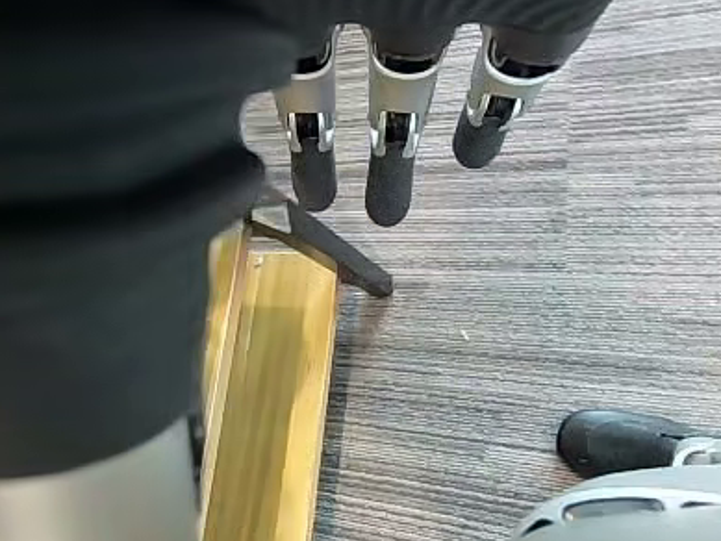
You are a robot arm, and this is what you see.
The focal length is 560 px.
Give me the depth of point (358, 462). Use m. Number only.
0.580
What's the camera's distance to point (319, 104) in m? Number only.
0.121
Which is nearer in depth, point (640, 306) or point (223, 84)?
point (223, 84)
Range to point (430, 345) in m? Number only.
0.575
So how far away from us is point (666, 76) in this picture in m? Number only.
0.540
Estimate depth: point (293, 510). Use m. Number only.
0.501
